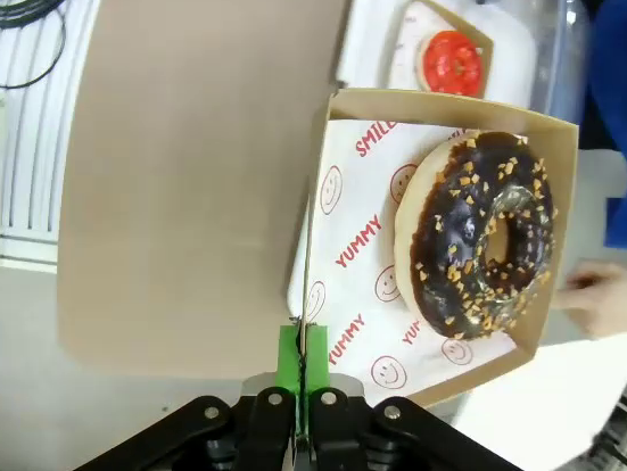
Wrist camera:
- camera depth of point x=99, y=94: 13 inches.
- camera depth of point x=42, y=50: 16 inches.
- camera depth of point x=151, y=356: 17 inches.
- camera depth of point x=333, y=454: 3 inches.
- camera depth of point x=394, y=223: 7 inches.
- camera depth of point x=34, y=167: 18 inches.
